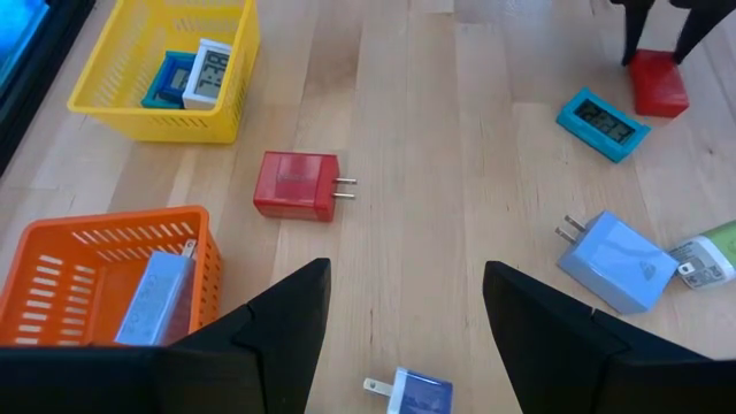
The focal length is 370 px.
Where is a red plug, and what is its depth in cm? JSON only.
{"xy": [297, 185], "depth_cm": 27.0}
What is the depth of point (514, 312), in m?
0.086
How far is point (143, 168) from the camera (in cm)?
30.9
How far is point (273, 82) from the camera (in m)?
0.345
